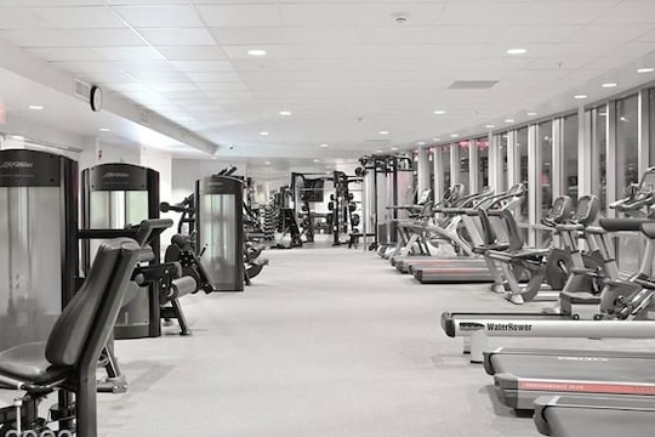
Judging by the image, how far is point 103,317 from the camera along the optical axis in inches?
99.2

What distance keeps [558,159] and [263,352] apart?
8591mm

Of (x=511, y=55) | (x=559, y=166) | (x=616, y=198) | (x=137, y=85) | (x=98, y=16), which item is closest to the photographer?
(x=98, y=16)

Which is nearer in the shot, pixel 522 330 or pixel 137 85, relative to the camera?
pixel 522 330

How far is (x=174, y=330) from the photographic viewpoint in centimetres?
618

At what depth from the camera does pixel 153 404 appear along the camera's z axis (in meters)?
3.90

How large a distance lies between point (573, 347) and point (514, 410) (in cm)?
186

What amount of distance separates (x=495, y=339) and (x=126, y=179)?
11.0 ft

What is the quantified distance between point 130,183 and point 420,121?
26.6 ft

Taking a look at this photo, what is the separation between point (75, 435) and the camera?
2.70 m

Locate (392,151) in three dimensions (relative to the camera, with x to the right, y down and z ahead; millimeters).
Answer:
(1898, -1973, 19615)

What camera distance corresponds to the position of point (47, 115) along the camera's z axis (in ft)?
31.3

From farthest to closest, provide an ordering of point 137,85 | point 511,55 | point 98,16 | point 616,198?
point 616,198 → point 137,85 → point 511,55 → point 98,16

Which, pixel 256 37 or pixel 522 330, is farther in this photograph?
pixel 256 37

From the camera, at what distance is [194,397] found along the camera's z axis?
13.3ft

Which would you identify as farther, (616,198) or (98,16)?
(616,198)

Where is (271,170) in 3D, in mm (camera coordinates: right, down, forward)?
(-2354, -1998, 27836)

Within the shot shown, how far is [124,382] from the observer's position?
4.15 m

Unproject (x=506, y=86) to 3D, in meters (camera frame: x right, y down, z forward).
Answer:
(2.41, -1.77, 9.04)

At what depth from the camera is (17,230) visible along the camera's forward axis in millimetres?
3988

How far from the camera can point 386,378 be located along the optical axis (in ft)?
14.7

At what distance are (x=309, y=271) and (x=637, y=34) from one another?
6777 millimetres

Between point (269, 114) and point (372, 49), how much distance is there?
5033 mm
